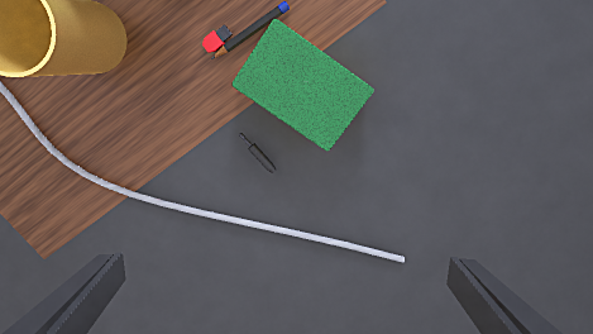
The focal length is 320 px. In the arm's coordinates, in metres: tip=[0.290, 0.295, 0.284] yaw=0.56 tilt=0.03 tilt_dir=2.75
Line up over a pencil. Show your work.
Pencil: at (253, 29)
Where the gripper would land: (290, 128)
Gap right in the picture ~ -0.037 m
Gap up in the picture ~ 0.097 m
Picture right, in the arm's axes = (cos(yaw), sin(yaw)) = (cos(0.56), sin(0.56)) = (0.847, 0.531)
Picture up, in the arm's axes = (-sin(yaw), cos(yaw)) = (-0.531, 0.847)
Move = gap right * picture right + gap up * picture up = -0.037 * (0.847, 0.531) + 0.097 * (-0.531, 0.847) = (-0.083, 0.063) m
Goal = tip + move = (0.290, 0.295) + (-0.083, 0.063) = (0.207, 0.358) m
Length of the move = sqrt((-0.083)**2 + 0.063**2) = 0.104 m
Lined up to begin with (within 0.02 m)? 0.104 >= 0.02, so no
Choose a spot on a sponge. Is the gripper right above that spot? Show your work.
Sponge: at (301, 85)
Where the gripper would land: (290, 128)
Gap right in the picture ~ 0.010 m
Gap up in the picture ~ 0.047 m
Picture right, in the arm's axes = (cos(yaw), sin(yaw)) = (cos(0.56), sin(0.56)) = (0.847, 0.531)
Picture up, in the arm's axes = (-sin(yaw), cos(yaw)) = (-0.531, 0.847)
Move = gap right * picture right + gap up * picture up = 0.010 * (0.847, 0.531) + 0.047 * (-0.531, 0.847) = (-0.016, 0.045) m
Goal = tip + move = (0.290, 0.295) + (-0.016, 0.045) = (0.274, 0.340) m
Length of the move = sqrt((-0.016)**2 + 0.045**2) = 0.048 m
Lined up (within 0.02 m)? 0.048 >= 0.02, so no
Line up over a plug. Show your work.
Plug: at (259, 154)
Where the gripper would land: (290, 128)
Gap right in the picture ~ -0.031 m
Gap up in the picture ~ -0.028 m
Picture right, in the arm's axes = (cos(yaw), sin(yaw)) = (cos(0.56), sin(0.56)) = (0.847, 0.531)
Picture up, in the arm's axes = (-sin(yaw), cos(yaw)) = (-0.531, 0.847)
Move = gap right * picture right + gap up * picture up = -0.031 * (0.847, 0.531) + (-0.028) * (-0.531, 0.847) = (-0.011, -0.040) m
Goal = tip + move = (0.290, 0.295) + (-0.011, -0.040) = (0.279, 0.255) m
Length of the move = sqrt((-0.011)**2 + (-0.040)**2) = 0.041 m
Lined up to begin with (within 0.02 m)? 0.041 >= 0.02, so no
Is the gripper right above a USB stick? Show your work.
USB stick: at (216, 38)
Where the gripper would land: (290, 128)
Gap right in the picture ~ -0.073 m
Gap up in the picture ~ 0.089 m
Picture right, in the arm's axes = (cos(yaw), sin(yaw)) = (cos(0.56), sin(0.56)) = (0.847, 0.531)
Picture up, in the arm's axes = (-sin(yaw), cos(yaw)) = (-0.531, 0.847)
Move = gap right * picture right + gap up * picture up = -0.073 * (0.847, 0.531) + 0.089 * (-0.531, 0.847) = (-0.109, 0.037) m
Goal = tip + move = (0.290, 0.295) + (-0.109, 0.037) = (0.181, 0.332) m
Length of the move = sqrt((-0.109)**2 + 0.037**2) = 0.115 m
Lined up (within 0.02 m)? 0.115 >= 0.02, so no
